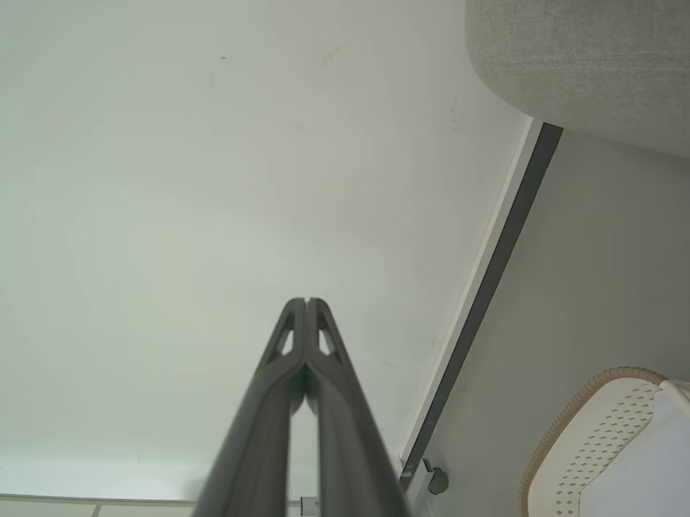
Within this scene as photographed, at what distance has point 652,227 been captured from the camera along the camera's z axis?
50.8 cm

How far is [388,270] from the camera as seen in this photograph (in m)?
0.751

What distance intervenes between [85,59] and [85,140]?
120 millimetres

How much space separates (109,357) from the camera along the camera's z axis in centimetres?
74.6

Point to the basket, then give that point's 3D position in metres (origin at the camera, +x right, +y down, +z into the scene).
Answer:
(614, 423), at (0.326, 0.200, 0.430)

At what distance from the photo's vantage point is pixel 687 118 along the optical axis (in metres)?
0.198

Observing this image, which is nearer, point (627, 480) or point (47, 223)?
point (627, 480)

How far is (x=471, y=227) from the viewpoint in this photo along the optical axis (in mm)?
736

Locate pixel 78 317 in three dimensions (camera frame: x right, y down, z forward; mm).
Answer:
(-572, 125, 689)

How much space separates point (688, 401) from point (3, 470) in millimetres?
1517

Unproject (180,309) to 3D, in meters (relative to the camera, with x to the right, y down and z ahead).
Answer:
(-0.354, 0.110, 0.719)

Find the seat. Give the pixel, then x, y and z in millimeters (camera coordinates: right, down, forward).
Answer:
[629,64], at (154, -105, 206)

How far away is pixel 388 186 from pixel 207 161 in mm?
325

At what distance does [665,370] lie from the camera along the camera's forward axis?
466mm

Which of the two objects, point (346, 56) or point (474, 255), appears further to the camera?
point (474, 255)

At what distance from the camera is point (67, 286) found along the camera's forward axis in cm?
65.5

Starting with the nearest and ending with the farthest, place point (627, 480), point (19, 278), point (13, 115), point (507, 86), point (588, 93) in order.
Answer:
point (588, 93), point (507, 86), point (627, 480), point (13, 115), point (19, 278)

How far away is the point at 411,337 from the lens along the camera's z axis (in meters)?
0.846

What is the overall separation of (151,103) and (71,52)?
0.413ft
